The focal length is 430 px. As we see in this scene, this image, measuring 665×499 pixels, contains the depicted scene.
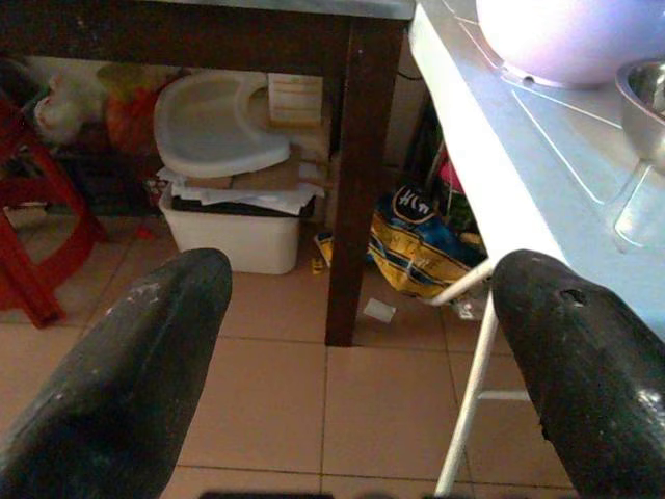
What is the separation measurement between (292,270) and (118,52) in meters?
0.655

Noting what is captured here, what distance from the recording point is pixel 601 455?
2.48 inches

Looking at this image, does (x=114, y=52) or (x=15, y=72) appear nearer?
(x=114, y=52)

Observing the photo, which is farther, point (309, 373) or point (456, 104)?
point (309, 373)

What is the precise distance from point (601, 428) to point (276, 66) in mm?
517

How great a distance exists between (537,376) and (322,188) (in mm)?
864

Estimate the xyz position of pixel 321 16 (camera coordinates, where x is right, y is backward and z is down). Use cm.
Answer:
(-1.5, -45.8, -25.6)

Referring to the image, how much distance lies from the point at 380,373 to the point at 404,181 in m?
0.446

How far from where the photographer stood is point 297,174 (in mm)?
940

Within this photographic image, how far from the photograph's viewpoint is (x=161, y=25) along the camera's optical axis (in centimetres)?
46.9

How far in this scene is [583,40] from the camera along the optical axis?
0.238 metres

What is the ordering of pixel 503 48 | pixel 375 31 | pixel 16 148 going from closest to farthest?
1. pixel 503 48
2. pixel 375 31
3. pixel 16 148

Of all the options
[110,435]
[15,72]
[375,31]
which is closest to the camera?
[110,435]

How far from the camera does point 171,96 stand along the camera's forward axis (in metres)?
1.023

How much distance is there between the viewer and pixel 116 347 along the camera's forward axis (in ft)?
0.201

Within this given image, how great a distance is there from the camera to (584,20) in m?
0.230

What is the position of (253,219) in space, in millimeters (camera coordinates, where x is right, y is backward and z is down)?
(-176, -907, -65)

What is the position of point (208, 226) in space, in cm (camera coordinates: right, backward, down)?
(-27.9, -92.8, -5.3)

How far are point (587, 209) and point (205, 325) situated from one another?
0.561 feet

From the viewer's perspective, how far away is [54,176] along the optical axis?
2.942 ft

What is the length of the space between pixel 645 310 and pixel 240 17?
1.536ft

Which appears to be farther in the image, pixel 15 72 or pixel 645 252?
pixel 15 72

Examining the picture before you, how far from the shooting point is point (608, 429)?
0.202 feet
